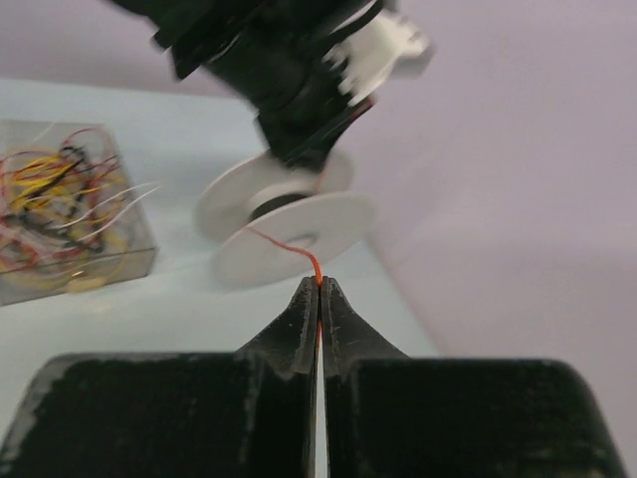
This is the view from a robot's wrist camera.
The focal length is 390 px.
> Quick one: the spot at pixel (351, 321) nearer the lens than the spot at pixel (245, 54)? Return a boolean.
True
> What is the distance between the camera and the spot at pixel (561, 318)?
56.2 centimetres.
> Estimate depth: the spot at pixel (386, 76).
30.0 centimetres.
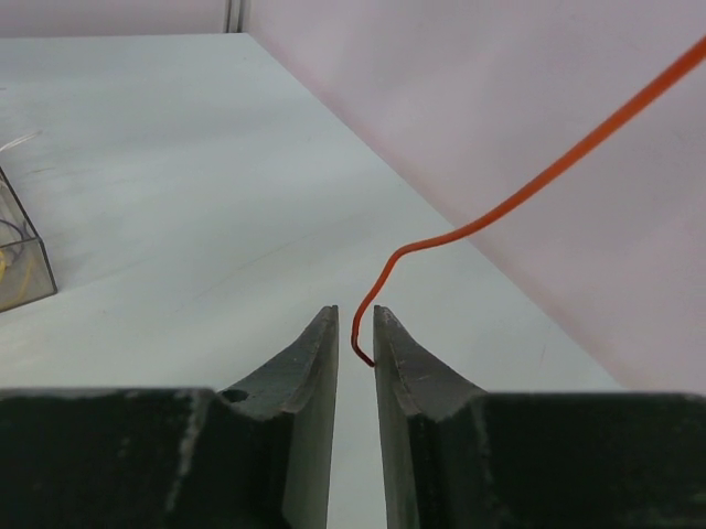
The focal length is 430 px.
> Quick one: the spot at pixel (608, 369) nearer the lens than the spot at pixel (114, 217)? Return a boolean.
False
> What is the distance between the camera and the spot at pixel (633, 260)?
43.9 centimetres.
> Estimate depth: the spot at pixel (35, 153).
42.2 centimetres.
